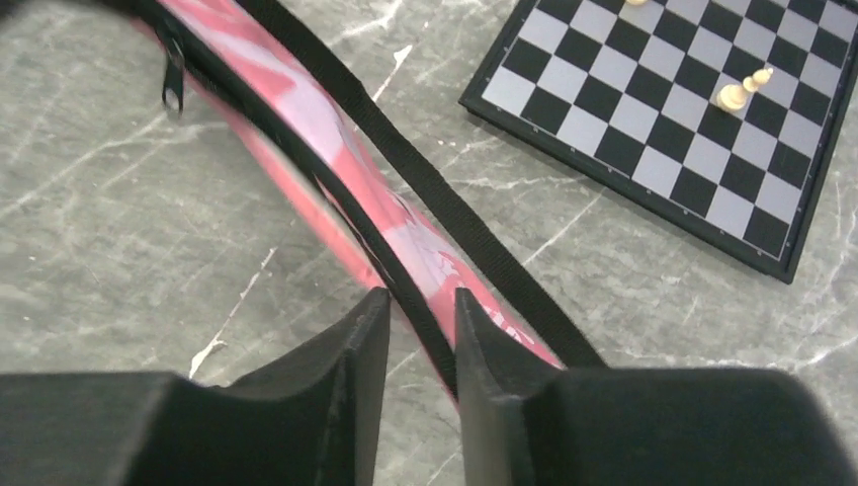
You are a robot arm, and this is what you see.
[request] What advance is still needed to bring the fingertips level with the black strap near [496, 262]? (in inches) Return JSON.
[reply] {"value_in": 5.3}
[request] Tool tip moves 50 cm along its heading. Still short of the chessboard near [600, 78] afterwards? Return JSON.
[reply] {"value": false}
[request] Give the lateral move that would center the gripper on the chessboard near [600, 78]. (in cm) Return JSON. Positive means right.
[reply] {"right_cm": 15.0}
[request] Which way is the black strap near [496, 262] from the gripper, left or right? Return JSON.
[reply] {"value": "right"}
